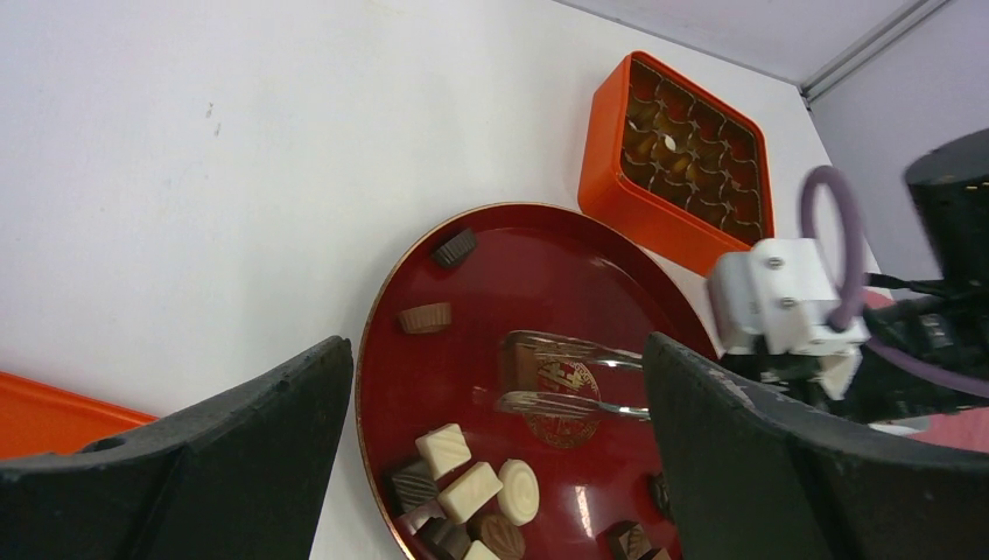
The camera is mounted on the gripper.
In the left-right direction, how far is the chocolate near column 467, row 491 from the fingers (metres)?
Answer: 0.019 m to the left.
Relative to where the hand is now, is the orange lid near column 47, row 408 left or right?
Answer: Left.
how much further forward from the gripper tips to the chocolate near column 467, row 491
Use metres.
Answer: 0.013 m.
Quick one: lateral offset from the jaws to the orange gridded box near column 682, row 153 (metres)?
Answer: 0.183 m to the right.
Does the red plate near column 525, row 268 lie on the left-hand or right-hand side of the gripper?
Answer: Right.
how much further forward from the gripper tips to the red plate near column 525, row 268
Use metres.
Answer: 0.181 m.
